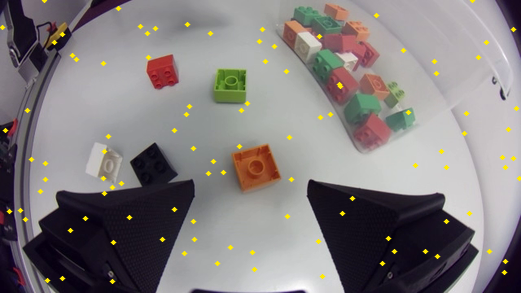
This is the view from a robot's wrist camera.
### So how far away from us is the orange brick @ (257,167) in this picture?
0.150 m

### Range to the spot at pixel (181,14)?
0.281 m

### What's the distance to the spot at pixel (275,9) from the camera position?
0.305 m

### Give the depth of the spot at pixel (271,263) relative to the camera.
0.129 m

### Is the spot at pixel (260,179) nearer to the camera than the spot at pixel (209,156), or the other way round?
the spot at pixel (260,179)

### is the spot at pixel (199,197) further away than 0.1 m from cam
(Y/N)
Y

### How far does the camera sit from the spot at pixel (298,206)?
0.153 m

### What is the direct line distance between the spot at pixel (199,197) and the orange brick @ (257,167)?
0.057 m

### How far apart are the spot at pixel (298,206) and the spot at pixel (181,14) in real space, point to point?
0.371 m

